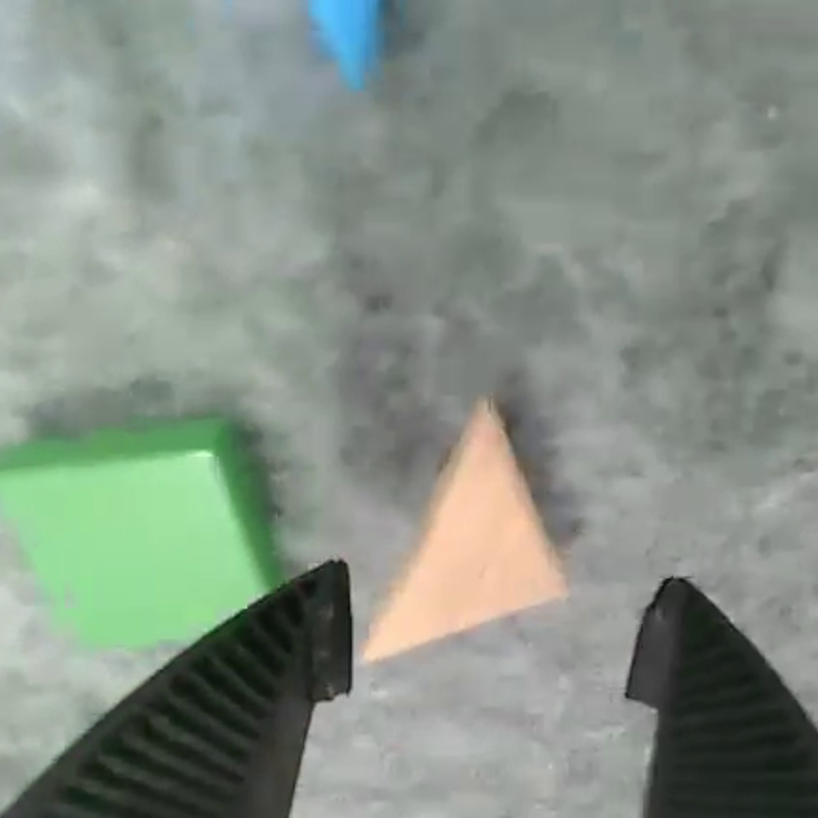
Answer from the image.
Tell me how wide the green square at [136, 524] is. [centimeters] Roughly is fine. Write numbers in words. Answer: four centimetres
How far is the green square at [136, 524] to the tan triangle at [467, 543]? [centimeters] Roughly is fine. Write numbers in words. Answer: five centimetres
